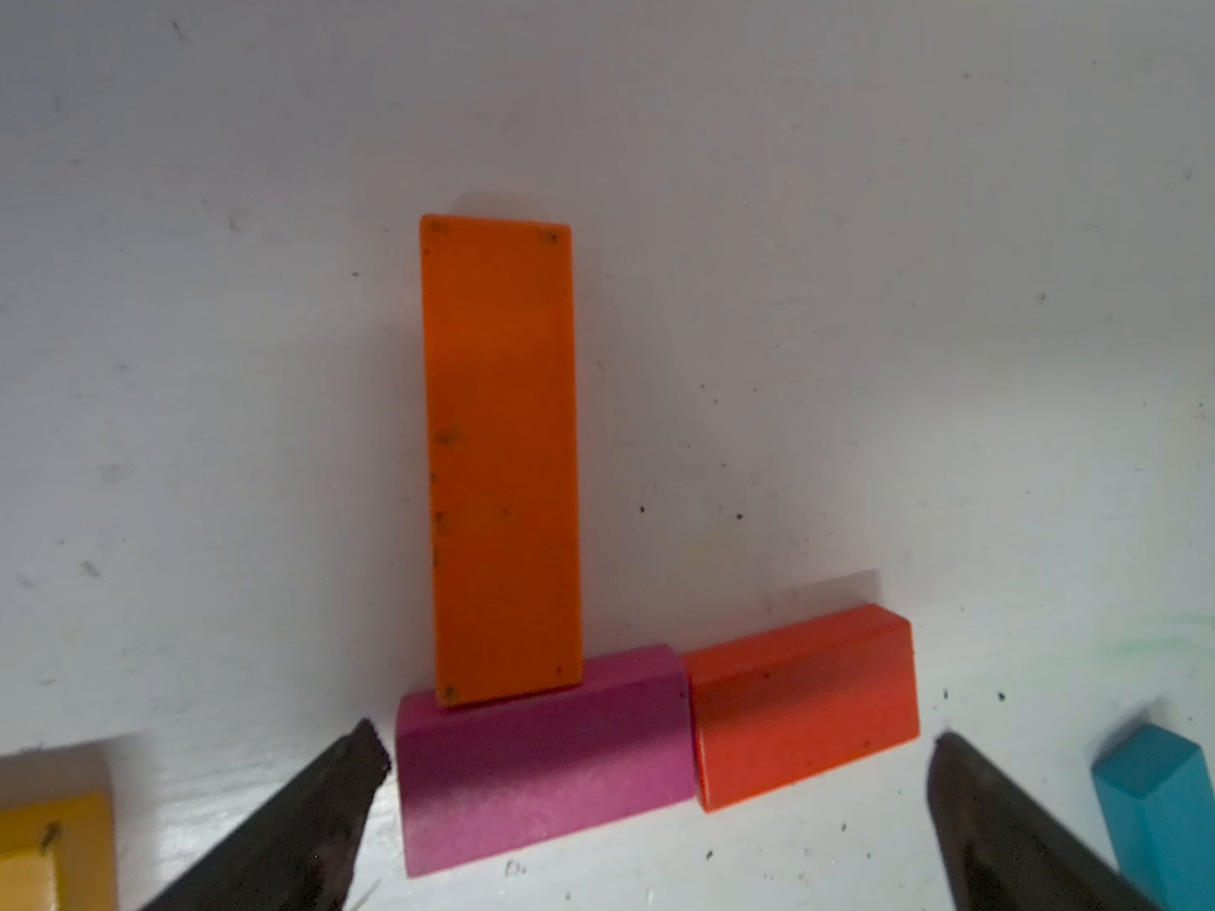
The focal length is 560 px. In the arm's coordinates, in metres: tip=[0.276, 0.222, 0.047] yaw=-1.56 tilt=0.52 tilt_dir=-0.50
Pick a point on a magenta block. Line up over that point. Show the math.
Magenta block: at (542, 755)
Spot straight below the gripper: (609, 697)
Gap right in the picture ≈ -0.014 m
Gap up in the picture ≈ -0.010 m
Picture right, in the arm's axes = (cos(yaw), sin(yaw)) = (cos(-1.56), sin(-1.56)) = (0.011, -1.000)
Picture up, in the arm's axes = (-sin(yaw), cos(yaw)) = (1.000, 0.011)
Move = gap right * picture right + gap up * picture up = -0.014 * (0.011, -1.000) + (-0.010) * (1.000, 0.011) = (-0.010, 0.014) m
Target = tip + move = (0.276, 0.222) + (-0.010, 0.014) = (0.266, 0.236) m
Distance to move = sqrt((-0.010)^2 + 0.014^2) = 0.017 m
Lined up to begin with (within 0.02 m)? 0.017 < 0.02, so yes
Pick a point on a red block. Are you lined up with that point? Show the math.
Red block: at (800, 701)
Spot straight below the gripper: (609, 697)
Gap right in the picture ≈ 0.046 m
Gap up in the picture ≈ -0.006 m
Picture right, in the arm's axes = (cos(yaw), sin(yaw)) = (cos(-1.56), sin(-1.56)) = (0.011, -1.000)
Picture up, in the arm's axes = (-sin(yaw), cos(yaw)) = (1.000, 0.011)
Move = gap right * picture right + gap up * picture up = 0.046 * (0.011, -1.000) + (-0.006) * (1.000, 0.011) = (-0.005, -0.046) m
Target = tip + move = (0.276, 0.222) + (-0.005, -0.046) = (0.271, 0.176) m
Distance to move = sqrt((-0.005)^2 + (-0.046)^2) = 0.046 m
Lined up (within 0.02 m)? 0.046 >= 0.02, so no
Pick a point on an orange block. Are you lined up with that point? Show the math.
Orange block: at (505, 460)
Spot straight below the gripper: (609, 697)
Gap right in the picture ≈ -0.022 m
Gap up in the picture ≈ 0.047 m
Picture right, in the arm's axes = (cos(yaw), sin(yaw)) = (cos(-1.56), sin(-1.56)) = (0.011, -1.000)
Picture up, in the arm's axes = (-sin(yaw), cos(yaw)) = (1.000, 0.011)
Move = gap right * picture right + gap up * picture up = -0.022 * (0.011, -1.000) + 0.047 * (1.000, 0.011) = (0.047, 0.023) m
Target = tip + move = (0.276, 0.222) + (0.047, 0.023) = (0.323, 0.245) m
Distance to move = sqrt(0.047^2 + 0.023^2) = 0.052 m
Lined up (within 0.02 m)? 0.052 >= 0.02, so no
